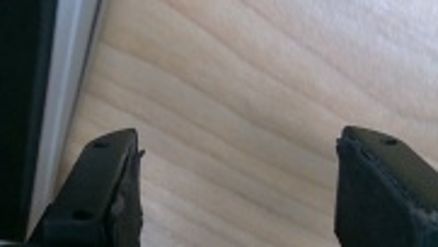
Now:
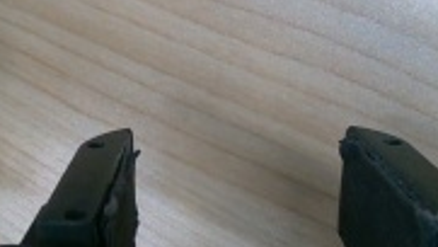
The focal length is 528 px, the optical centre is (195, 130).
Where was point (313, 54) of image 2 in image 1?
hidden
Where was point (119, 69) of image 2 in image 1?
[225, 233]
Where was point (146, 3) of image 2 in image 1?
[252, 178]
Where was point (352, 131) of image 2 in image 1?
on the gripper
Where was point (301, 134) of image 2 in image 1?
out of view
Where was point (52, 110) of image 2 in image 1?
out of view
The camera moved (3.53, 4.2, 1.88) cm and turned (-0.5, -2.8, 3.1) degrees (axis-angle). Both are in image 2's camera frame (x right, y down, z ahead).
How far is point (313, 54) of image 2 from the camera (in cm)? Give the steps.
Match in image 1: hidden, so can't triangulate
Depth ≈ 12.4 cm
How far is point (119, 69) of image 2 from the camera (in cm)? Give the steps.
Match in image 1: (225, 233)
Lens distortion: small
Corrected for the turn = (225, 233) rotated by (0.5, 2.8, -3.1) degrees = (256, 226)
Parallax in y = 226 - 69 = 157 px
Pixels from centre = 226 - 130 = 96 px
Depth = (focal length * move down - pixels from centre * move ahead) / parallax = (528 * 4.2 - 96 * 1.88) / 157 = (2217.6 - 180.48) / 157 = 2037.12 / 157 = 13.0 cm
